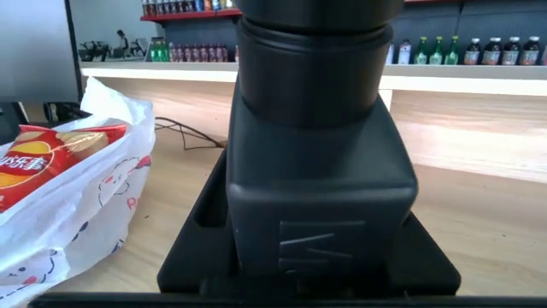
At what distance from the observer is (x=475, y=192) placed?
0.356 meters

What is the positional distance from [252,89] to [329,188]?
0.092 ft

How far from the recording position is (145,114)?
356 mm

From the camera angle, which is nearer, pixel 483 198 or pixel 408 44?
pixel 483 198

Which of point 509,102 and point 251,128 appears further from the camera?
point 509,102

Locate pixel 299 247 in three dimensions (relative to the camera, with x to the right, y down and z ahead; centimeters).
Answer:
(0.6, 2.2, 6.4)

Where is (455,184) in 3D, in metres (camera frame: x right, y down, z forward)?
(0.249, 0.041, 0.378)

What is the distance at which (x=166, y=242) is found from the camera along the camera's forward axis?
1.141 ft

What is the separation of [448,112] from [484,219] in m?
0.159

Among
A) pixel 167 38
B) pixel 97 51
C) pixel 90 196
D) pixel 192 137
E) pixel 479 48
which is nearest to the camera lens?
pixel 90 196

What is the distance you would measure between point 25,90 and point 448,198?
0.772 metres

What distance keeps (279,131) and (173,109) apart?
62.1cm

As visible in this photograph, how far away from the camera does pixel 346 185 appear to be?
55 mm

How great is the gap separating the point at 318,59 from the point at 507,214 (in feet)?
1.235

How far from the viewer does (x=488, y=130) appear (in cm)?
38.4

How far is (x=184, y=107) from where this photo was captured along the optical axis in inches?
24.23

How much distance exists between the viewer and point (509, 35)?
148.5cm

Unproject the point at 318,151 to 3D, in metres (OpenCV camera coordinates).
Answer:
(0.010, -0.001, 0.060)

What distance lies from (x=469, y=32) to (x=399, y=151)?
1958mm

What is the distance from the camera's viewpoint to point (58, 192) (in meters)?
0.249

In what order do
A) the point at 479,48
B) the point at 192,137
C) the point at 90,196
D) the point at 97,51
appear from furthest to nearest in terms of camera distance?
the point at 97,51, the point at 479,48, the point at 192,137, the point at 90,196

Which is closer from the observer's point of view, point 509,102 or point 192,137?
point 509,102

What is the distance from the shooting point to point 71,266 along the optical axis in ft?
0.894
